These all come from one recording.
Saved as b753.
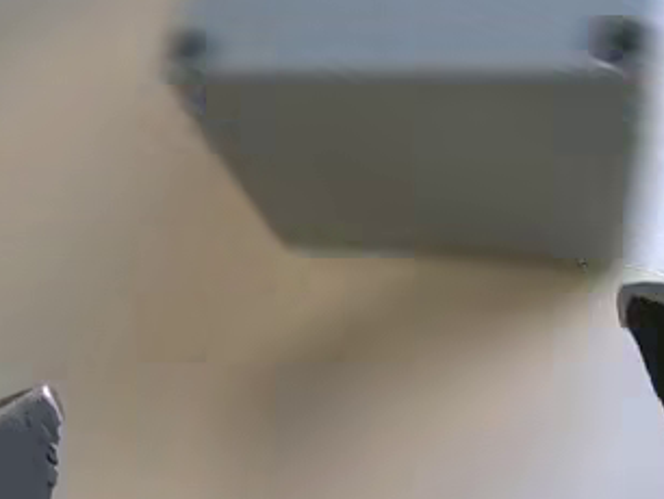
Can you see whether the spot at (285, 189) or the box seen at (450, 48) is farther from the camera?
the spot at (285, 189)
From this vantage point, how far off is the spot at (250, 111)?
5.9 inches
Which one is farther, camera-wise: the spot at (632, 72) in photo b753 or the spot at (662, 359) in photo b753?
the spot at (632, 72) in photo b753
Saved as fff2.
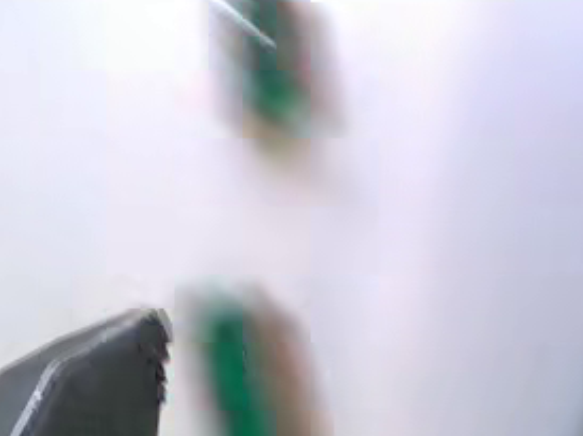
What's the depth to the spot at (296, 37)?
8.5 inches
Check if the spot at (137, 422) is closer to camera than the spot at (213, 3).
yes
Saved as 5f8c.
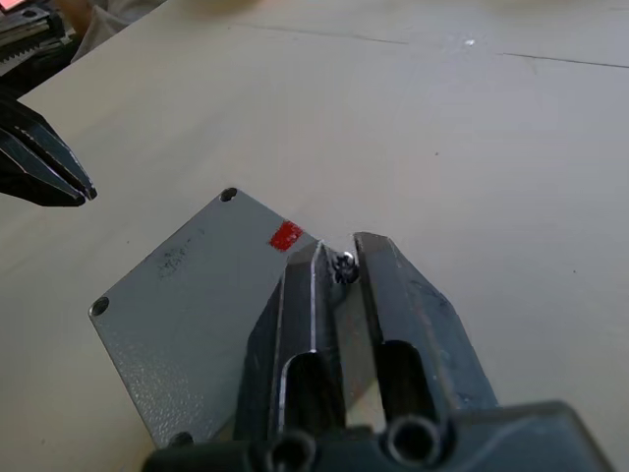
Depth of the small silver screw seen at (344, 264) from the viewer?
4.1 inches
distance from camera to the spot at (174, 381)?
4.2 inches
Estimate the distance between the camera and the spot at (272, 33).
14.7 inches
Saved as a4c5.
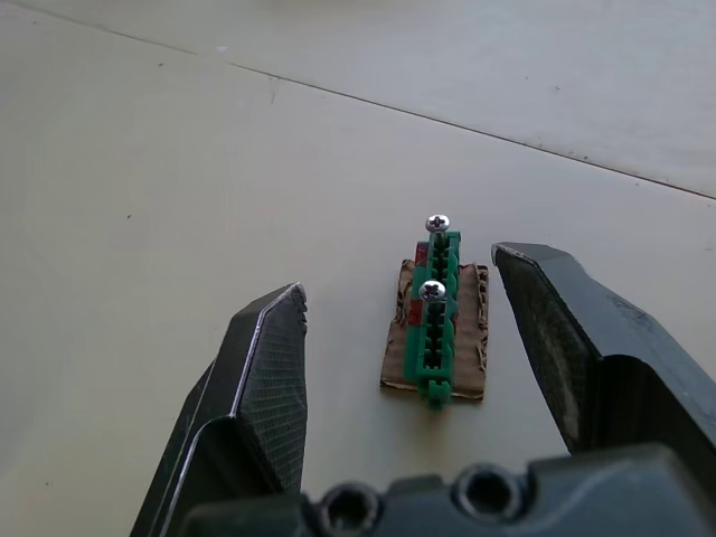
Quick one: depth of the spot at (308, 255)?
5.1 inches
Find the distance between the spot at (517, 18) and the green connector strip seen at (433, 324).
6.2 inches
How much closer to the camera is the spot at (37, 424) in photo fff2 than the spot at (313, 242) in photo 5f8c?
1.7 inches
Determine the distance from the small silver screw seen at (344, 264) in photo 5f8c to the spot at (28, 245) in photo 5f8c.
10.8 inches
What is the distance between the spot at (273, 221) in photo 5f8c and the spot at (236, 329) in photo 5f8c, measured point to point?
1.4 inches
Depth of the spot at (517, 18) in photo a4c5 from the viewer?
7.5 inches
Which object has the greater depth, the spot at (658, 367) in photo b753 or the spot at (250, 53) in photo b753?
the spot at (250, 53) in photo b753
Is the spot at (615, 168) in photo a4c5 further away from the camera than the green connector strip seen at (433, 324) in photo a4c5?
yes
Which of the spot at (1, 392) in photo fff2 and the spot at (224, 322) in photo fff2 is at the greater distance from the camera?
the spot at (224, 322) in photo fff2
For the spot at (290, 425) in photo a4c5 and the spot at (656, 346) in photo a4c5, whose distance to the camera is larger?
the spot at (290, 425) in photo a4c5
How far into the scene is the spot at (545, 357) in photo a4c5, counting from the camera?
3.3 inches
